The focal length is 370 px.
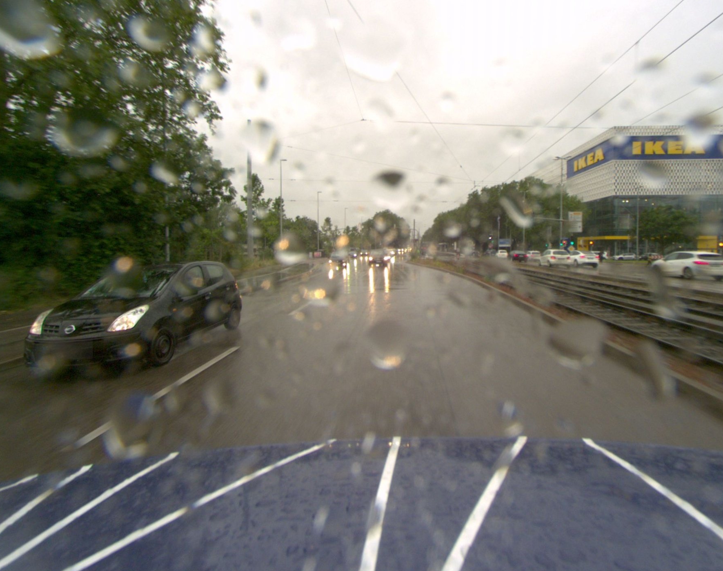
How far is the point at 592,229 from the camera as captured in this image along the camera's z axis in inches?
1589

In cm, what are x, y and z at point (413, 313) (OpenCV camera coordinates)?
(143, 72, 988)

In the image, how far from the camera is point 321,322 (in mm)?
8780

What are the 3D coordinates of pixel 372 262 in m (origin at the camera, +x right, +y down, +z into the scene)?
(1.18, -2.23, 35.08)

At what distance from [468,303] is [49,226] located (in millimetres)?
12059

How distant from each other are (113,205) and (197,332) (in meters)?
8.74

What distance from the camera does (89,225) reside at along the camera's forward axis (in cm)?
1277

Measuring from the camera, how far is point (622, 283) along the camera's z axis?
1677 cm

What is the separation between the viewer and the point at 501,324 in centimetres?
798

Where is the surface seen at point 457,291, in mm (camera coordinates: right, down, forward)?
(3703, 214, 13944)

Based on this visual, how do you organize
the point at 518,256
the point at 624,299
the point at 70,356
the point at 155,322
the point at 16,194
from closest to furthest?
1. the point at 70,356
2. the point at 155,322
3. the point at 16,194
4. the point at 624,299
5. the point at 518,256

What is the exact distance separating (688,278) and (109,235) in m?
27.3

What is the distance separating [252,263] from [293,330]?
22320 millimetres

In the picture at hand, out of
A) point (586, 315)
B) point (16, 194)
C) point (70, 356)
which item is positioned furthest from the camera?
point (16, 194)

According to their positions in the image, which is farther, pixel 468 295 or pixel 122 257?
pixel 122 257

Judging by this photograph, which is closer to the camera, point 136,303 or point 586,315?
point 136,303

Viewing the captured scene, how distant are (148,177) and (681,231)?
3397 inches

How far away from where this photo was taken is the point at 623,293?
47.9 feet

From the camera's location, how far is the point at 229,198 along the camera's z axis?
1967 centimetres

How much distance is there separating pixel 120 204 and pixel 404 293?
10679 mm

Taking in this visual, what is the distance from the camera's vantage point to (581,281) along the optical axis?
68.0ft

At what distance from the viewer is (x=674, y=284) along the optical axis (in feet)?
65.0

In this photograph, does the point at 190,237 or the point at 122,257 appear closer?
the point at 122,257
